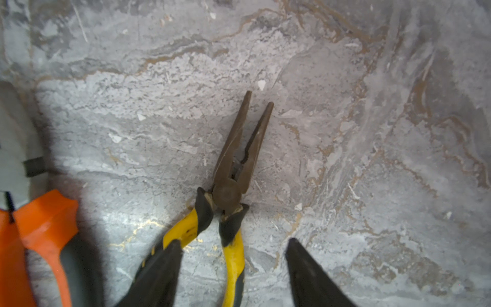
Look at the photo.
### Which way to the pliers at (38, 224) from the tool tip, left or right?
left

